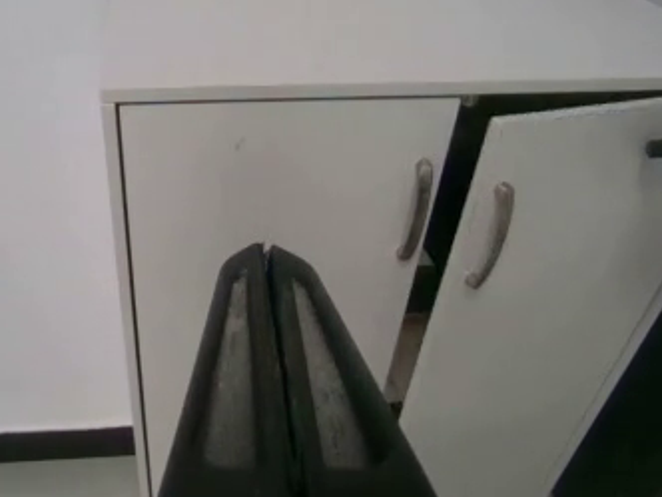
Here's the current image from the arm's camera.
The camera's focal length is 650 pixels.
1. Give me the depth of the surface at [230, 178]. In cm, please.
45.1
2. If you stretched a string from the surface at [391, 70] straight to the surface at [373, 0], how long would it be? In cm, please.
16.6
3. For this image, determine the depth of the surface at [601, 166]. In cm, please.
53.8
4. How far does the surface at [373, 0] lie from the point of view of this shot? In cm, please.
60.0
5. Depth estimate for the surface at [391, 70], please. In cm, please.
46.4
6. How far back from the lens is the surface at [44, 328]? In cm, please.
81.5
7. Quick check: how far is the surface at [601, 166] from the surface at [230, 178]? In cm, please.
28.1
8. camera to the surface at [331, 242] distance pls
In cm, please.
51.2
